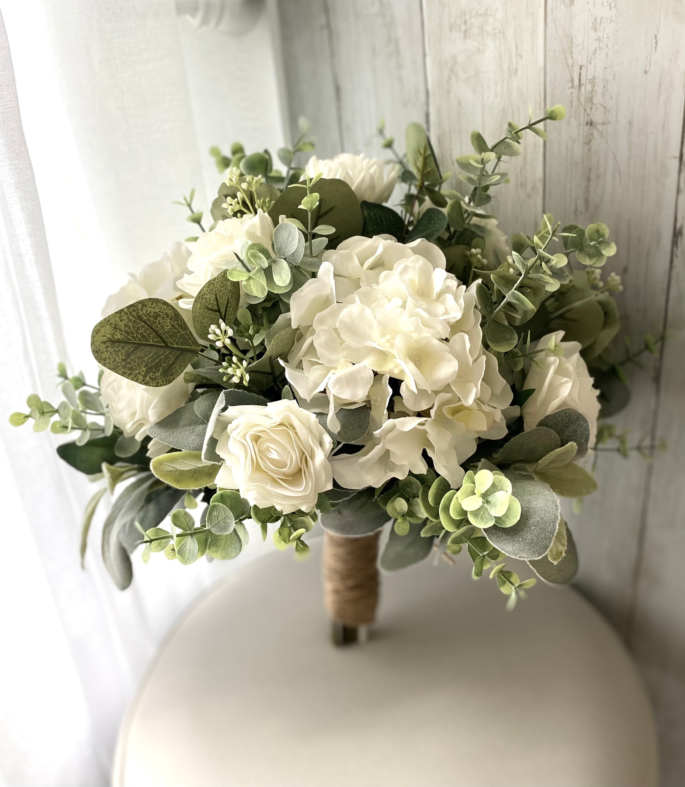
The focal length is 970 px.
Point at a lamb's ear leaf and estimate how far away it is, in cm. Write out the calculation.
Pixel: (118, 529)
Opposite edges: (114, 583), (137, 479)
Size in pixels = sqrt((137 - 114)^2 + (583 - 479)^2) = 107 px
True size: about 7.4 cm
Distance = focal length * true size / size in pixels = 970 * 7.4 / 107 = 67.1 cm
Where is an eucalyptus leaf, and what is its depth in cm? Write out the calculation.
Pixel: (145, 342)
Opposite edges: (91, 337), (201, 348)
Size in pixels = sqrt((201 - 91)^2 + (348 - 337)^2) = 111 px
True size: about 6.5 cm
Distance = focal length * true size / size in pixels = 970 * 6.5 / 111 = 56.8 cm
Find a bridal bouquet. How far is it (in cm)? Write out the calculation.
Pixel: (351, 370)
Opposite edges: (16, 422), (615, 322)
Size in pixels = sqrt((615 - 16)^2 + (422 - 322)^2) = 607 px
True size: about 36.5 cm
Distance = focal length * true size / size in pixels = 970 * 36.5 / 607 = 58.3 cm
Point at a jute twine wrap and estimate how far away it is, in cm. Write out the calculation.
Pixel: (351, 578)
Opposite edges: (349, 536), (352, 627)
Size in pixels = sqrt((352 - 349)^2 + (627 - 536)^2) = 91 px
True size: about 7.2 cm
Distance = focal length * true size / size in pixels = 970 * 7.2 / 91 = 76.7 cm
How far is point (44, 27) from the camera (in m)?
0.674
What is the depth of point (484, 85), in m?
0.736
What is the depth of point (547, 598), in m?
0.848
